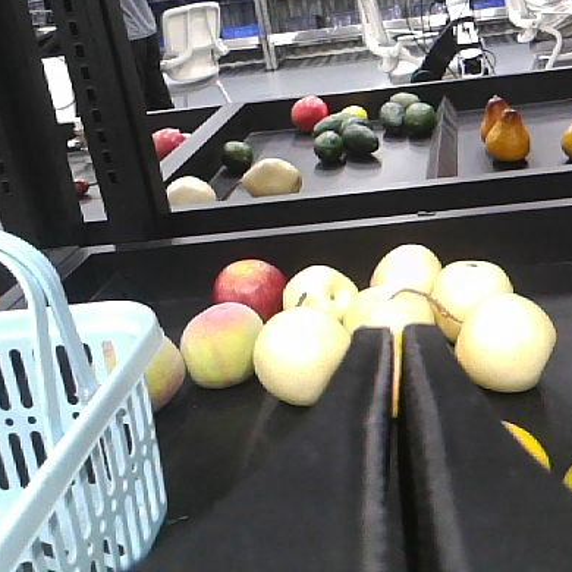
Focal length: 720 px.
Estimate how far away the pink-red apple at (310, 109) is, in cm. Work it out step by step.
True size ≈ 7.9 cm
Edges: (295, 125), (321, 99)
Size in the image = √((321 − 295)² + (125 − 99)²) = 37 px
Depth = focal length × true size ÷ size in the image = 720 × 7.9 ÷ 37 = 153.7 cm
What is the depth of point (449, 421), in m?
0.09
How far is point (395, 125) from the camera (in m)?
1.47
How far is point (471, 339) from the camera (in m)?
0.60
